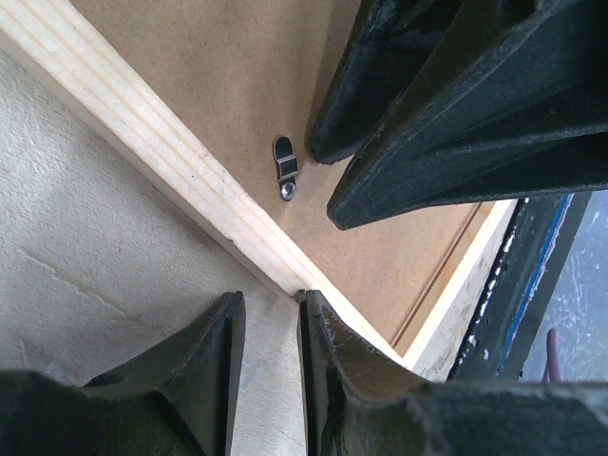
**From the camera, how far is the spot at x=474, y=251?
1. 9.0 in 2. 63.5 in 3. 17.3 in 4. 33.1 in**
1.

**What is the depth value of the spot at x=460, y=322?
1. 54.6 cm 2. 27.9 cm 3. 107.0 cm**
2.

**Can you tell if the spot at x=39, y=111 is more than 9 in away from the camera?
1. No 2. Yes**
1.

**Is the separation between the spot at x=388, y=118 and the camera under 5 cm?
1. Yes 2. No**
2.

